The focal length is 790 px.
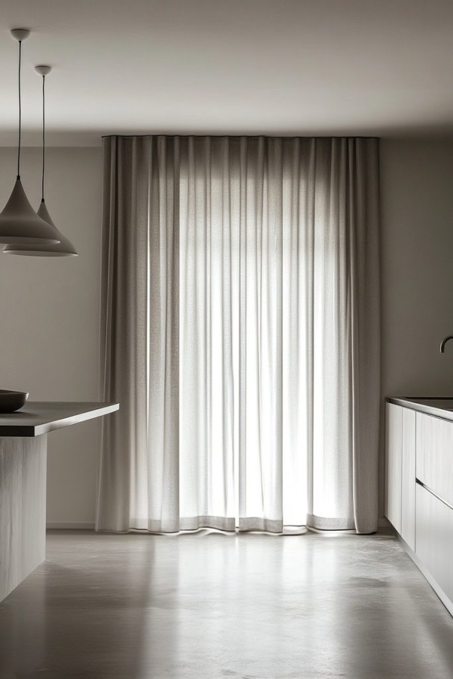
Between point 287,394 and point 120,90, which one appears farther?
point 287,394

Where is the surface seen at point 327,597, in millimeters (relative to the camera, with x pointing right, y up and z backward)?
(492, -1250, -3816)

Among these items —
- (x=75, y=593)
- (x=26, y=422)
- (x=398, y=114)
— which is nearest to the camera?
(x=26, y=422)

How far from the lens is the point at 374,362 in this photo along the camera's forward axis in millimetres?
5305

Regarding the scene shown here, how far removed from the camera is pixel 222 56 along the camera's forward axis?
3.85 meters

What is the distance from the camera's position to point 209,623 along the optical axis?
3406 mm

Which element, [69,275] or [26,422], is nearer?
[26,422]

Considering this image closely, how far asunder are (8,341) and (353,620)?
3.19 m

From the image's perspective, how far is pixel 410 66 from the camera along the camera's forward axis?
13.1 ft

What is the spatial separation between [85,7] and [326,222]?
2470 millimetres

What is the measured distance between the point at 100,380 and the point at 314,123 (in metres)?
2.20

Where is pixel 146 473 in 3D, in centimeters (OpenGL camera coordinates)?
(-54, -90, -529)

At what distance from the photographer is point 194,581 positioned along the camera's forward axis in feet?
13.4

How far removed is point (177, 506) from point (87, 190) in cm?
228

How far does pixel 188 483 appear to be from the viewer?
17.4 feet

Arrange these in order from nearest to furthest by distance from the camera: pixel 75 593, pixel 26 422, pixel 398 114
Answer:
pixel 26 422 < pixel 75 593 < pixel 398 114

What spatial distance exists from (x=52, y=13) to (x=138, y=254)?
2.14 metres

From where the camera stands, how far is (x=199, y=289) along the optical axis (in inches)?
211

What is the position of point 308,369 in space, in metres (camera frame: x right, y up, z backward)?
(0.55, -0.20, -5.27)

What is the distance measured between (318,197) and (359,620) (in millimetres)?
2916

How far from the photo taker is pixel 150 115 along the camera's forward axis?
4875mm

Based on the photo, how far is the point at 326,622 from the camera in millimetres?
3438
